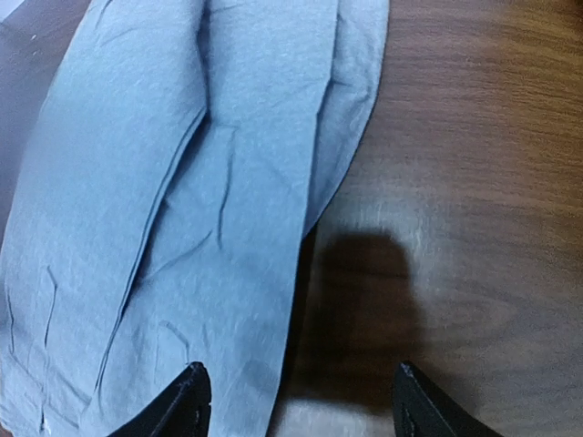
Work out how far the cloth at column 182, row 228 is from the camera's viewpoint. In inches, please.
5.2
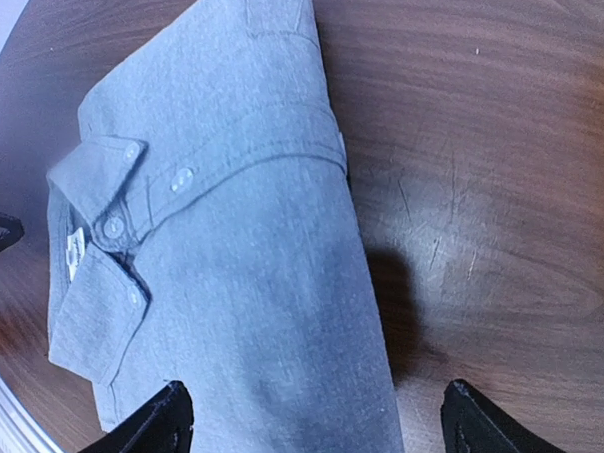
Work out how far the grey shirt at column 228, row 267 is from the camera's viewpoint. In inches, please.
4.8
